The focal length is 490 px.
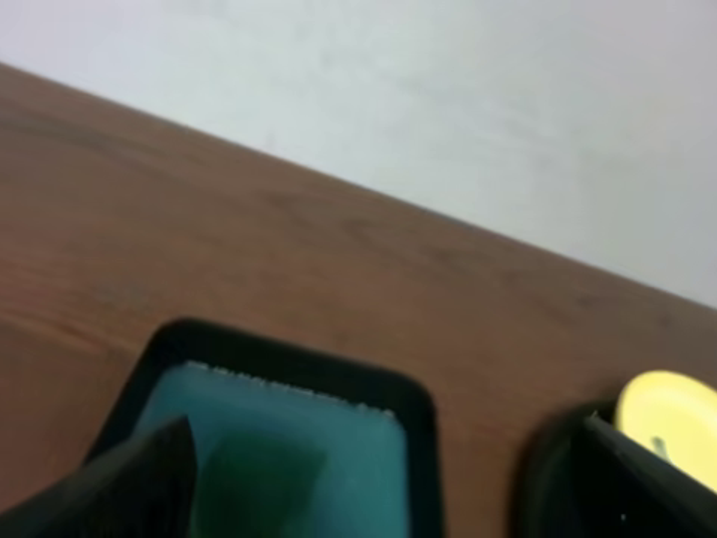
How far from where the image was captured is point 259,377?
1.088ft

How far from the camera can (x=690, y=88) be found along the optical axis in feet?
1.749

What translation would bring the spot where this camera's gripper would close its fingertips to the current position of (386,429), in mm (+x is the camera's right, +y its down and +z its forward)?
(16, 79, 246)

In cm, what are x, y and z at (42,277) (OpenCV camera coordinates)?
(-22.0, 0.6, 34.8)

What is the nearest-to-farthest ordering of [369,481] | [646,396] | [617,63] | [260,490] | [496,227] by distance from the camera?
[260,490], [369,481], [646,396], [617,63], [496,227]

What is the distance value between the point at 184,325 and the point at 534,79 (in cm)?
45.1

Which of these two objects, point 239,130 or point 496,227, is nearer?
point 239,130

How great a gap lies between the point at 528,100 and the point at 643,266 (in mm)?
319

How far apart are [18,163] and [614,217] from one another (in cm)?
66.9

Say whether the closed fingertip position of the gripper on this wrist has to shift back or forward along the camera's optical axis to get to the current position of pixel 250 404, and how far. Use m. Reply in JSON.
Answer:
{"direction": "forward", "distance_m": 0.223}

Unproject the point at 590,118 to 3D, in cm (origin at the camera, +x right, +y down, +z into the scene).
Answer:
(27.3, -17.6, 55.4)

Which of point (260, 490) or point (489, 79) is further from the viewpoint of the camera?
point (489, 79)

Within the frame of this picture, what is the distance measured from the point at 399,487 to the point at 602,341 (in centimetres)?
33.8

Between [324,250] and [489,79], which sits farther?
[489,79]

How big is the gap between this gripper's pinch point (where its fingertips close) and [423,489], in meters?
0.238

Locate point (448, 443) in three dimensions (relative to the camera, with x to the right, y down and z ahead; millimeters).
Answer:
(67, 128, 354)

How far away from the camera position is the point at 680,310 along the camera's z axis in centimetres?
66.8

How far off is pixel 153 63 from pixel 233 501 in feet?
1.533

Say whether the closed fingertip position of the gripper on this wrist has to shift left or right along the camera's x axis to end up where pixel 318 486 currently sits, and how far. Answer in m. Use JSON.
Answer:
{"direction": "left", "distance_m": 0.028}

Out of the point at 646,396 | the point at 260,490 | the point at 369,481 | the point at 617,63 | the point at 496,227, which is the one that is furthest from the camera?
the point at 496,227

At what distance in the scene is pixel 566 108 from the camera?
54.8 centimetres

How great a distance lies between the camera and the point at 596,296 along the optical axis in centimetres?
61.0

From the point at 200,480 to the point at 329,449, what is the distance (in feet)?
0.264

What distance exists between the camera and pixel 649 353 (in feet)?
1.794

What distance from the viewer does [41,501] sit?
0.063 m

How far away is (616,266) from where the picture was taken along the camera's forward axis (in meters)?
0.680

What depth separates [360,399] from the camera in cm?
34.1
